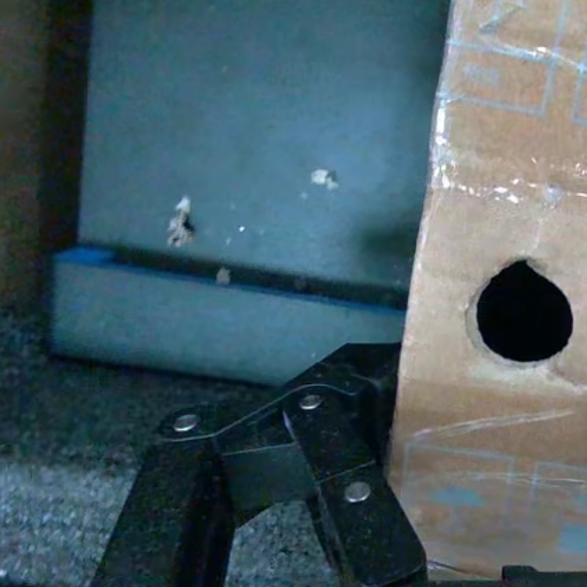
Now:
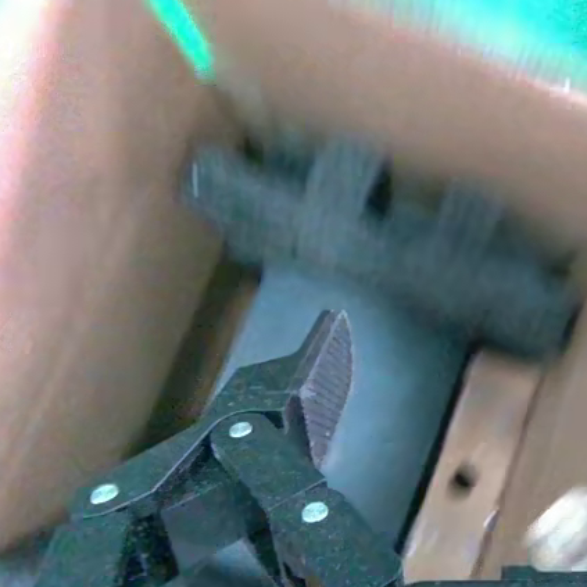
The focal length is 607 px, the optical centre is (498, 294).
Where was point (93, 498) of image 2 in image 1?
on the gripper
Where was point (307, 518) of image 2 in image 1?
on the gripper
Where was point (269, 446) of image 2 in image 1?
on the gripper
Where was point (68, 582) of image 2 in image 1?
on the gripper
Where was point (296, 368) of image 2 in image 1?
on the gripper
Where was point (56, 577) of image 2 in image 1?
on the gripper
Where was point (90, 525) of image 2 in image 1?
on the gripper
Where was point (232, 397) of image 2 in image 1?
on the gripper
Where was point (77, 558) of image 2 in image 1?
on the gripper
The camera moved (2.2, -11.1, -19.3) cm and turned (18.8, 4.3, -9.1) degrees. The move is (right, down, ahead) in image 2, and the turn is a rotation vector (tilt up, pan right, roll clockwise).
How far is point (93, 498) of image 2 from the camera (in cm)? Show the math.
Match in image 1: it moves with the camera, so can't triangulate
Depth ≈ 8.7 cm
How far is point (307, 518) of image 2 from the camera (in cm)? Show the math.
Match in image 1: it moves with the camera, so can't triangulate
Depth ≈ 8.2 cm
